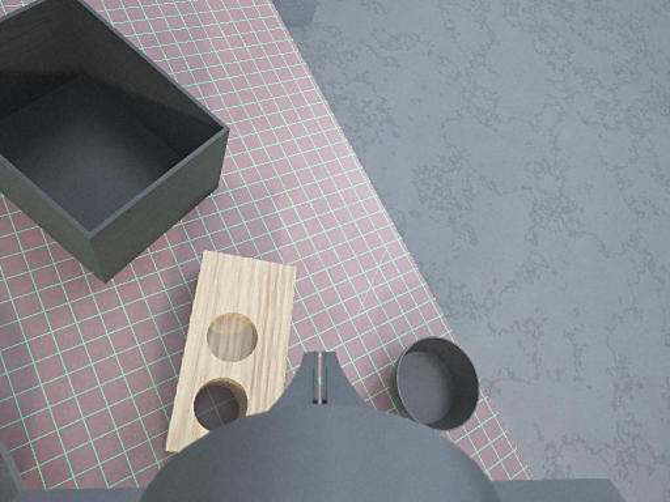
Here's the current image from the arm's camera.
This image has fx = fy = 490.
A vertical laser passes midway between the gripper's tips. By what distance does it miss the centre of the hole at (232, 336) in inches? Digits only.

1.7

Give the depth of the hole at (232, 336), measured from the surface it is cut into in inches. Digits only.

0.4

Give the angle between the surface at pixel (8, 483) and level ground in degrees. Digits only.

59

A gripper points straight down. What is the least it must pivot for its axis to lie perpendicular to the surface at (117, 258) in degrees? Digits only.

90

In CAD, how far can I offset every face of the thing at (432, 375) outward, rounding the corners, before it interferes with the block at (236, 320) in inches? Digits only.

3.1

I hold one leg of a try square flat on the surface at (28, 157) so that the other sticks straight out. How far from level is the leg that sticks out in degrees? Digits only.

90

